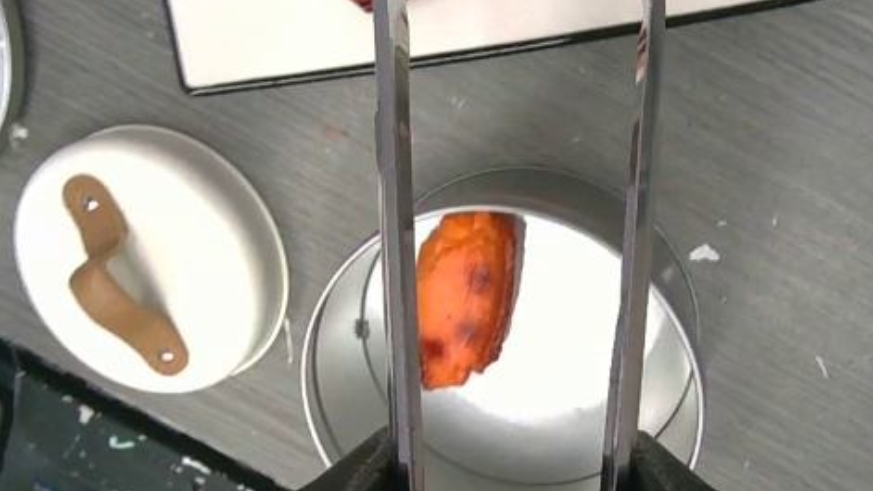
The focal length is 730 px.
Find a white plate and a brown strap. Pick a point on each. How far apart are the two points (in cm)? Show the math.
White plate: pixel (264, 15), depth ≈ 24.0 cm
Brown strap: pixel (139, 325), depth ≈ 28.1 cm
Gap in the image plane ≈ 11.9 cm
Depth gap = 28.1 - 24.0 = 4.1 cm
Distance = sqrt(gap in the image plane^2 + depth gap^2) = sqrt(11.9^2 + 4.1^2) = 12.6 cm
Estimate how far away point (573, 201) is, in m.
0.246
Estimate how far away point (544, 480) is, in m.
0.321
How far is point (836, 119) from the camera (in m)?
0.246
